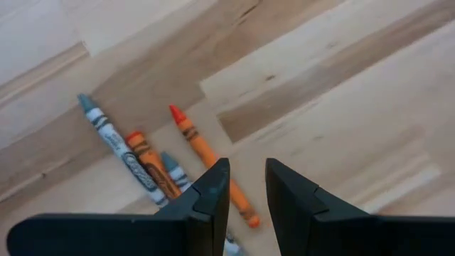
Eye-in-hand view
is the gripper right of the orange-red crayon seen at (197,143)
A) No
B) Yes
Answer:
B
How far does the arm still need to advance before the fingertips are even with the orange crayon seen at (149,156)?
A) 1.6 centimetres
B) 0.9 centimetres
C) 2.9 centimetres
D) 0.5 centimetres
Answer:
C
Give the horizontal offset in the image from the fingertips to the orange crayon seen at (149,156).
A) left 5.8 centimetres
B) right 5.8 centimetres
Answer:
A
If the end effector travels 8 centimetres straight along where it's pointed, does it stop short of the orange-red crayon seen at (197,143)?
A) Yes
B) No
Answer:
B
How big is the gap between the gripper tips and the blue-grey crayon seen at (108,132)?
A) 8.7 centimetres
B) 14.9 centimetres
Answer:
A
